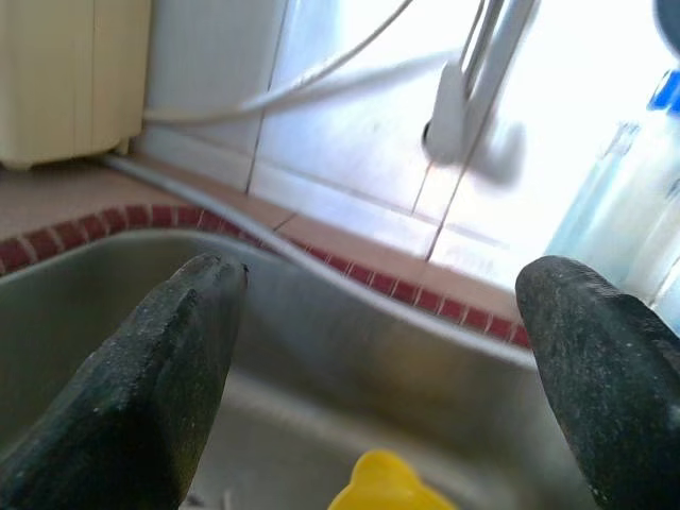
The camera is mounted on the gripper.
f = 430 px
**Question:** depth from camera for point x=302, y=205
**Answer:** Depth: 423mm.

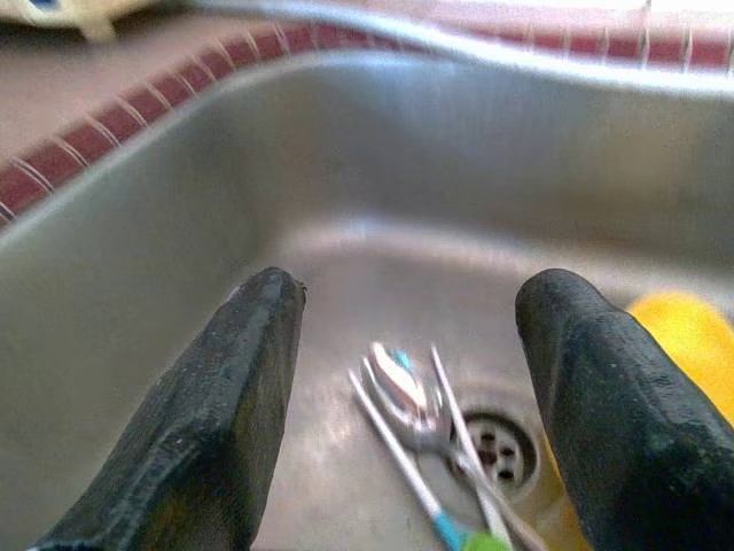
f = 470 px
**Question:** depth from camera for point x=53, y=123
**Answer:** Depth: 219mm.

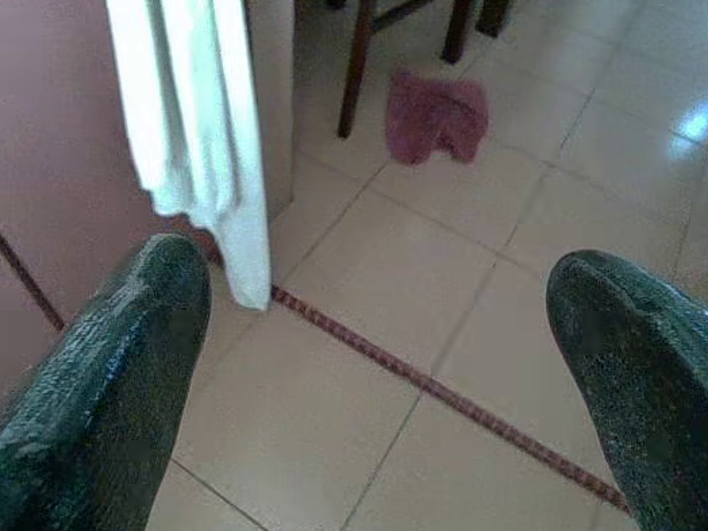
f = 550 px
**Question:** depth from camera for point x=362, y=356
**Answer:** Depth: 895mm.

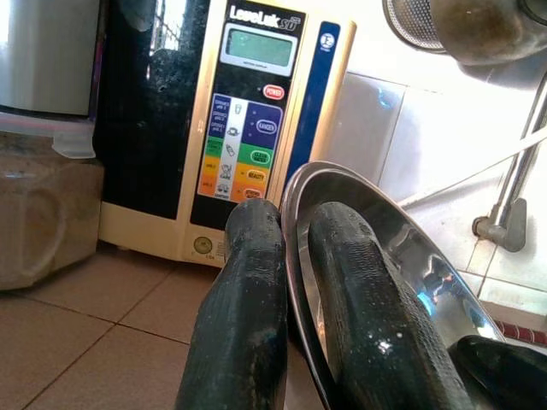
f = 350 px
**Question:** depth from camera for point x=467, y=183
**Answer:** Depth: 497mm.

